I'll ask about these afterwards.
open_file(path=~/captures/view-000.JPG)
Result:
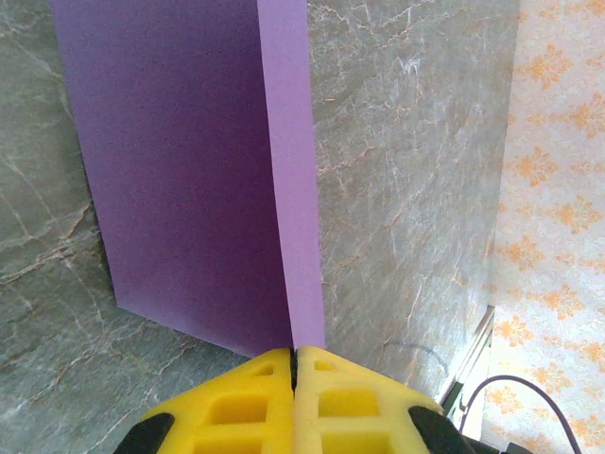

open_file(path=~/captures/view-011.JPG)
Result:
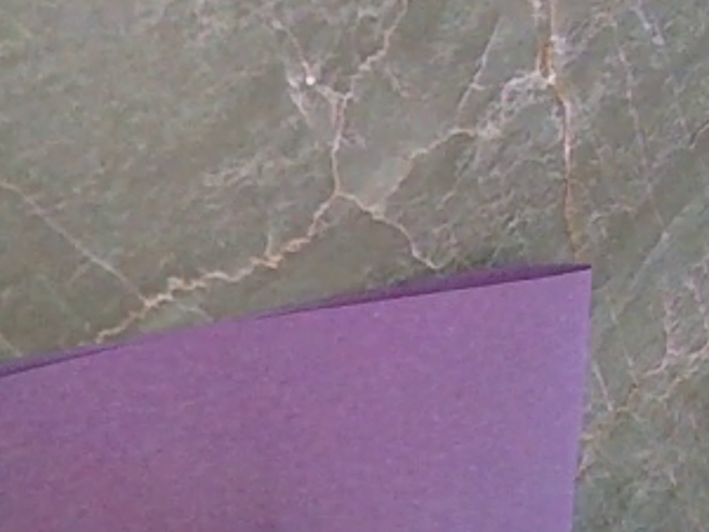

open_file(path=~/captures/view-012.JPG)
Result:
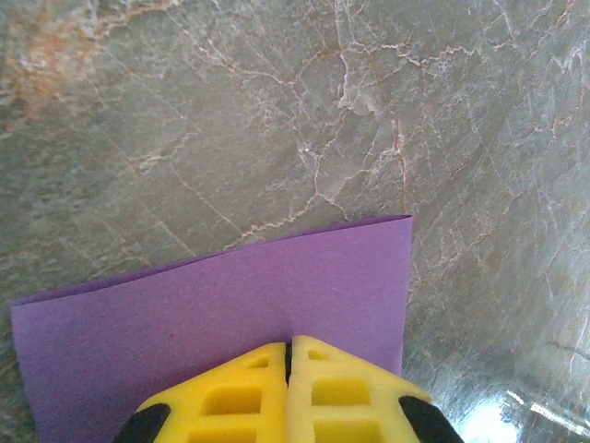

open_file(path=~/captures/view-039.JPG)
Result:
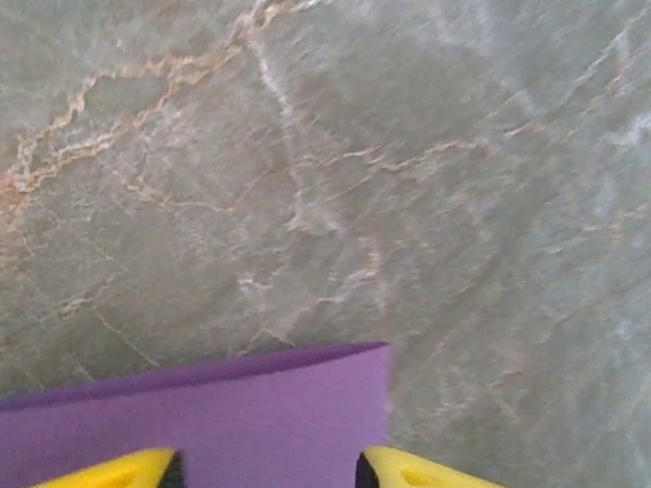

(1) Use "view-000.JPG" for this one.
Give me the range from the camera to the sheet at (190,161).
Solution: ~81 millimeters.
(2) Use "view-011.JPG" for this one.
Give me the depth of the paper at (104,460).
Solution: ~78 millimeters.
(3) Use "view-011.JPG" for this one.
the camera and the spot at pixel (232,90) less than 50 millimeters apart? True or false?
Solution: False.
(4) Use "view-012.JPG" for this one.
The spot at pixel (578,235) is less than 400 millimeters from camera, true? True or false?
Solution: True.
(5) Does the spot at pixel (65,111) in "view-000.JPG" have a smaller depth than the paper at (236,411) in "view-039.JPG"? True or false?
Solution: True.
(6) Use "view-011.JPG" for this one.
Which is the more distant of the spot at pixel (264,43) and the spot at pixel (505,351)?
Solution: The spot at pixel (505,351).
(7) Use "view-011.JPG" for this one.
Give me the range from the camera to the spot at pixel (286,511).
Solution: ~91 millimeters.
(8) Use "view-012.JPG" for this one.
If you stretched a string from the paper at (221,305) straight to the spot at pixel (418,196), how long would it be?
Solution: ~72 millimeters.
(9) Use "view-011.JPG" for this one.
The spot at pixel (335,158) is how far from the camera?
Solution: ~90 millimeters.
